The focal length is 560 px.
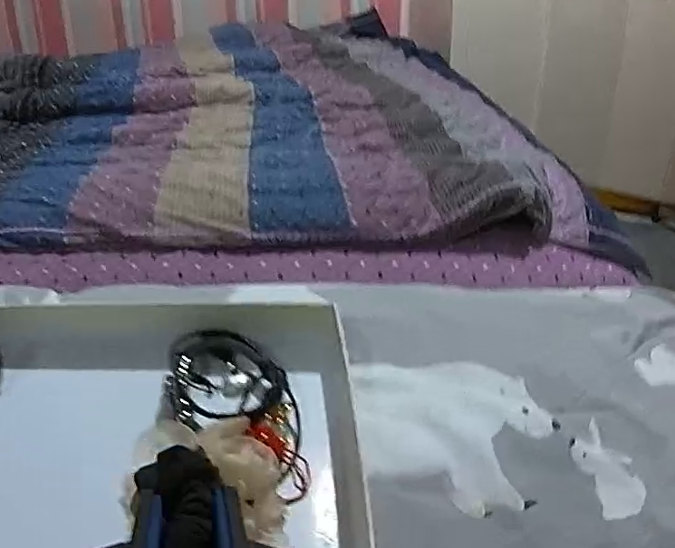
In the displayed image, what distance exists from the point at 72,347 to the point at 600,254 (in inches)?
37.95

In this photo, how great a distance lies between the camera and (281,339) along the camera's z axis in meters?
0.316

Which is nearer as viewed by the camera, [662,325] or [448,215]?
[662,325]

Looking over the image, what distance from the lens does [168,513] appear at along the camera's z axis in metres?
0.107

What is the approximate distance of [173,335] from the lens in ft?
1.010

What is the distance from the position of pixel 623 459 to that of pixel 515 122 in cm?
136.9

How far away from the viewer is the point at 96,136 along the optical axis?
117.8 cm

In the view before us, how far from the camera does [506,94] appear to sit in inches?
85.22

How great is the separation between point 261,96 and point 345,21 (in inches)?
49.98

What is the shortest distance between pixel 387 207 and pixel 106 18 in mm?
2102

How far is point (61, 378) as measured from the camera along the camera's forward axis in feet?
0.952

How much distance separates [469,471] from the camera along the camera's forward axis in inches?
10.60

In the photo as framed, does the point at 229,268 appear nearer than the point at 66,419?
No

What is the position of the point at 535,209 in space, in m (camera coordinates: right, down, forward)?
(0.363, -0.123, 0.969)

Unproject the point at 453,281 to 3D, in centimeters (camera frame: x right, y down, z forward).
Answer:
(19.1, 0.8, 90.5)

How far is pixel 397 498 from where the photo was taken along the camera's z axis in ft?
0.829

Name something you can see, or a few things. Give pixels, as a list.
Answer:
- black beaded bracelet (188, 533)

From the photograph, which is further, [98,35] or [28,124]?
[98,35]
